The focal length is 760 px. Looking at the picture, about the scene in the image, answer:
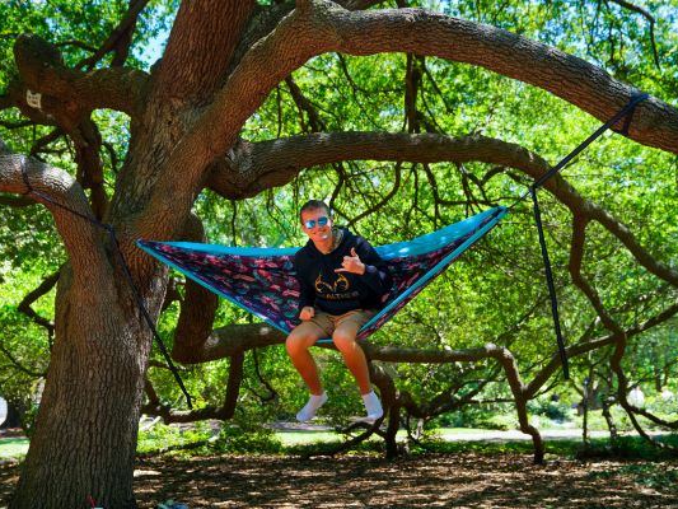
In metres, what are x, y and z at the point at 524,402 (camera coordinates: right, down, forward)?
(1.93, 1.54, 7.95)

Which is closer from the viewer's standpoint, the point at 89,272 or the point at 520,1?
the point at 89,272

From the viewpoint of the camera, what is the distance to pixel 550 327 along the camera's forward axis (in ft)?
34.6

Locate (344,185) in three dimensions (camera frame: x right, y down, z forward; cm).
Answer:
(6, -77, 845)

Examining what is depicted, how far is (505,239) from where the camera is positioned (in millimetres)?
8301

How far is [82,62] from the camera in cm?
602

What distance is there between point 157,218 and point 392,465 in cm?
507

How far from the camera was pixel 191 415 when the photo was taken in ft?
27.3

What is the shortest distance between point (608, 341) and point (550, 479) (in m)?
1.54

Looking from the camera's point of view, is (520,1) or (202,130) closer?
(202,130)

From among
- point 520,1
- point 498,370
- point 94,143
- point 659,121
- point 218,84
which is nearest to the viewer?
point 659,121

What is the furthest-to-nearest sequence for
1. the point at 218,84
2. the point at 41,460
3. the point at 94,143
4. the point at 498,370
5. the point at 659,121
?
the point at 498,370 > the point at 94,143 > the point at 218,84 > the point at 41,460 > the point at 659,121

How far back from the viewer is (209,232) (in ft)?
47.9

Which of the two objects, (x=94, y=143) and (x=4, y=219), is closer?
(x=94, y=143)

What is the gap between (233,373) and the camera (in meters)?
7.61

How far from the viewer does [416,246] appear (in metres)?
4.12

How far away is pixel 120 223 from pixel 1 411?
22.2 m

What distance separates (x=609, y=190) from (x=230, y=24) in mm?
6741

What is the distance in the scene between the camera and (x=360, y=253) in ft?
12.6

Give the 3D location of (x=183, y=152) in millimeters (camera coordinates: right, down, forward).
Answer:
(-871, -575, 4280)

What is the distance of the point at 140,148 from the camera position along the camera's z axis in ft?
15.3

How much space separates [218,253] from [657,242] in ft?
21.0

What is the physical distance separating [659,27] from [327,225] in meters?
5.81
